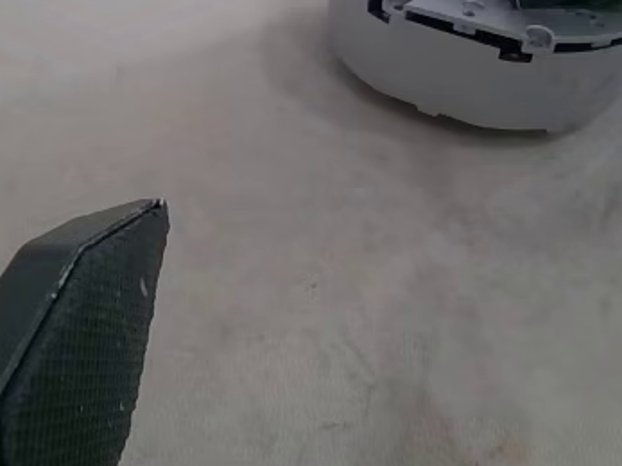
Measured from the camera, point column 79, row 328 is 0.07 m away.
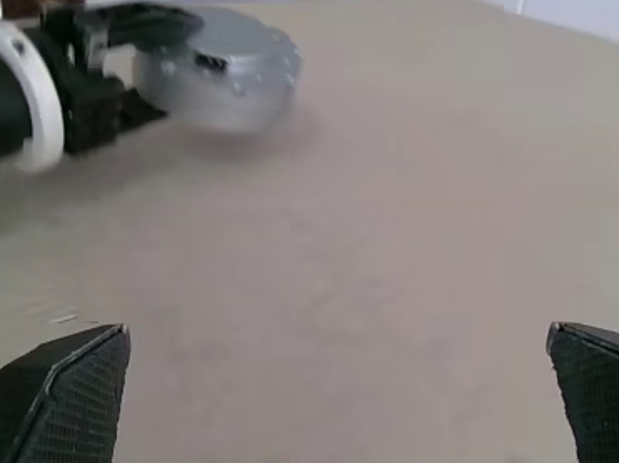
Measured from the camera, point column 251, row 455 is 0.20 m away.
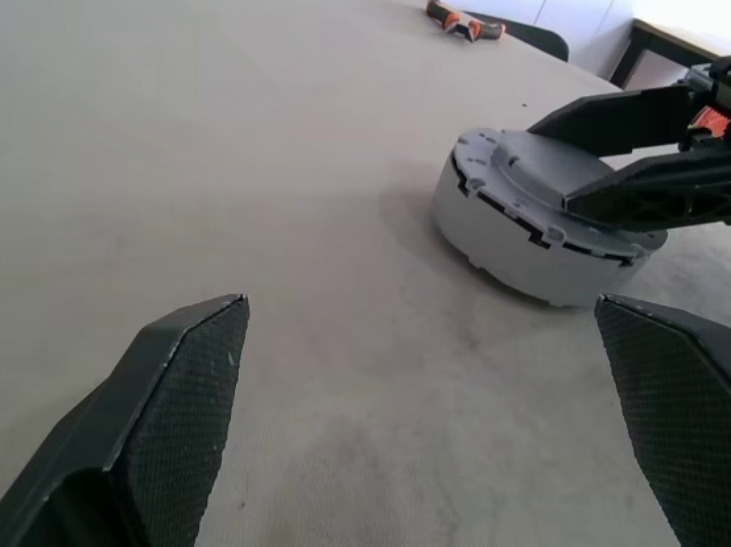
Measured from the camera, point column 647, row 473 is 0.08 m away.
